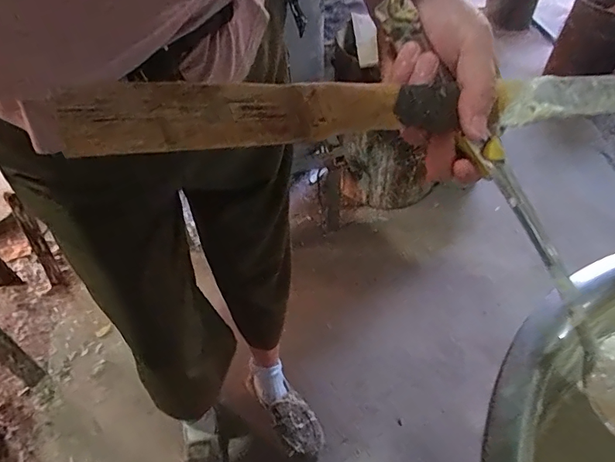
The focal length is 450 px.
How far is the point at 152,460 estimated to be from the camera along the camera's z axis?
0.961 meters

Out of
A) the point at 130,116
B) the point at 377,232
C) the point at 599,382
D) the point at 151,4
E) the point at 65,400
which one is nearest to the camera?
the point at 130,116

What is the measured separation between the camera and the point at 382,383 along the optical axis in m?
1.090

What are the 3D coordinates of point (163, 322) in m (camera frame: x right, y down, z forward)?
(-0.186, 0.120, 0.585)

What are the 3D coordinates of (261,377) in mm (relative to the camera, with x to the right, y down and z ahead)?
(-103, 330, 1001)

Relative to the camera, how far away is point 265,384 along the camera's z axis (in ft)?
3.253

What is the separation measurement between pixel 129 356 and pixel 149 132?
3.587 ft

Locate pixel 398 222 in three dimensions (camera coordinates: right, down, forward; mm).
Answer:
(308, -26, 1503)

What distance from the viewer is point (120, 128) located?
193mm

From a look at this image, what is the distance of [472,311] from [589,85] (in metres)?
1.035

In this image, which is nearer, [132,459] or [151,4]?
[151,4]

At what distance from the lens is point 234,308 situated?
914 millimetres

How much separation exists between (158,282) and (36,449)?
70.9 cm

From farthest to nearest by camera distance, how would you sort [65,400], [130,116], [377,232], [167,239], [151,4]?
[377,232], [65,400], [167,239], [151,4], [130,116]

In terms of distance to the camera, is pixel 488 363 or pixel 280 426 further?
pixel 488 363

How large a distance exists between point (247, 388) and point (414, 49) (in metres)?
0.946

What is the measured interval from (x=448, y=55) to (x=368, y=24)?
112.5 cm

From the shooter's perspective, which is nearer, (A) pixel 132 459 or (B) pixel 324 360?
(A) pixel 132 459

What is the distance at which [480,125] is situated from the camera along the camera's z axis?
0.256 metres

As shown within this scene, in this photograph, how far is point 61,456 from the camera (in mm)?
976

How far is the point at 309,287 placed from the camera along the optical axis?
50.22 inches

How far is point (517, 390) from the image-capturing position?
308mm

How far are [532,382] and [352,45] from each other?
120.3 cm
